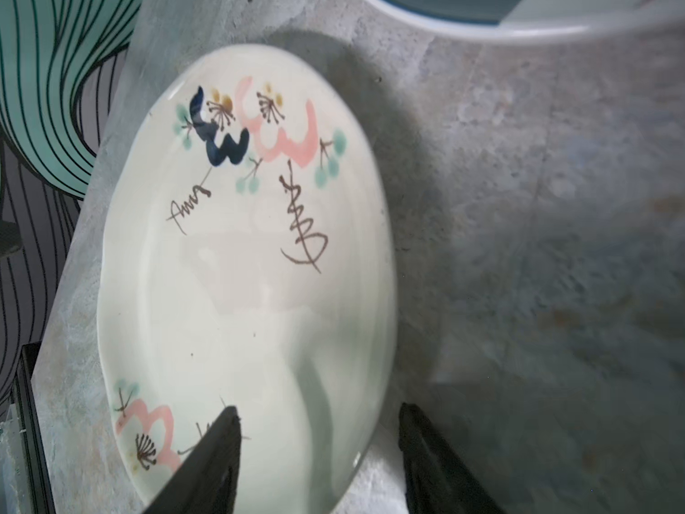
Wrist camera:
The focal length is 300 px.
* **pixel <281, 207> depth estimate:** 0.125 m
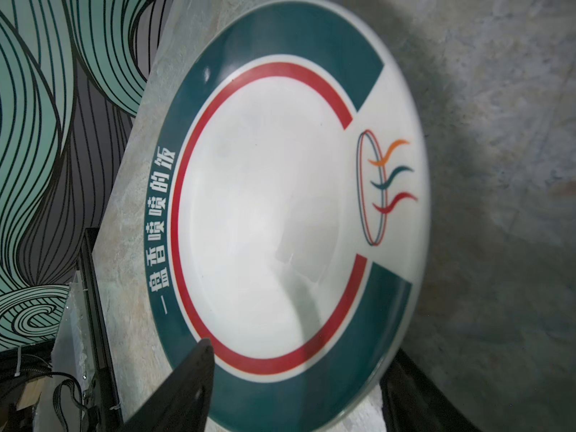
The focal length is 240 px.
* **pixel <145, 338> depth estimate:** 0.233 m
